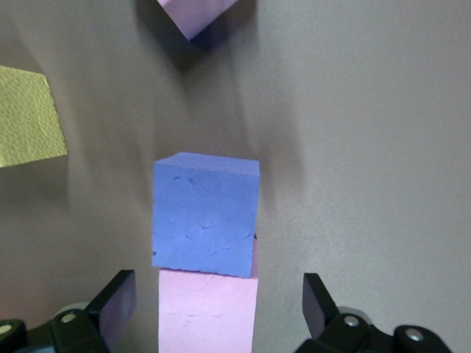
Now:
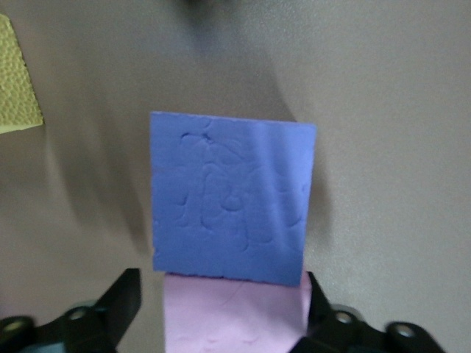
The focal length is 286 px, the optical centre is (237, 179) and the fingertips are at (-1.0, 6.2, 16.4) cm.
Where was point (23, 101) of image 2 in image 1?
[55, 138]
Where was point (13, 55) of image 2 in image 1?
[48, 103]
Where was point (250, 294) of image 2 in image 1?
[218, 282]
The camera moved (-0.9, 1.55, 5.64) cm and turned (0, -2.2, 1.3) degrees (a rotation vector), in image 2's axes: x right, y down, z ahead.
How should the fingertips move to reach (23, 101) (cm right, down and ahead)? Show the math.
In image 1: (55, 138)
Lens distortion: small
Without the rotation = (55, 138) rotated by (0, 2.2, -1.3) degrees = (69, 143)
Disparity in x = 69 - 23 = 46 px
Pixels from centre = 69 - 237 = -168 px
Depth = (focal length * move right - pixels from centre * move ahead) / disparity = (286 * (-0.9) - (-168) * 5.64) / 46 = (-257.4 - (-947.52)) / 46 = 690.12 / 46 = 15.0 cm
Right of the camera ≈ -11.4 cm
Down from the camera ≈ -4.1 cm
Offset = (right, down, depth) - fingertips = (-11.4, -4.1, 15.0) - (-1.0, 6.2, 16.4) = (-10.4, -10.3, -1.4) cm
Would the fingertips close on that exact spot? no
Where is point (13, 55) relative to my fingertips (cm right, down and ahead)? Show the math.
In image 1: (48, 103)
Lens distortion: small
Without the rotation = (48, 103) rotated by (0, 2.2, -1.3) degrees = (62, 109)
Disparity in y = 109 - 55 = 54 px
Pixels from centre = 109 - 179 = -70 px
Depth = (focal length * move down - pixels from centre * move ahead) / disparity = (286 * 1.55 - (-70) * 5.64) / 54 = (443.3 - (-394.8)) / 54 = 838.1 / 54 = 15.5 cm
Right of the camera ≈ -12.3 cm
Down from the camera ≈ -6.8 cm
Offset = (right, down, depth) - fingertips = (-12.3, -6.8, 15.5) - (-1.0, 6.2, 16.4) = (-11.3, -13.0, -0.9) cm
Would the fingertips close on that exact spot? no
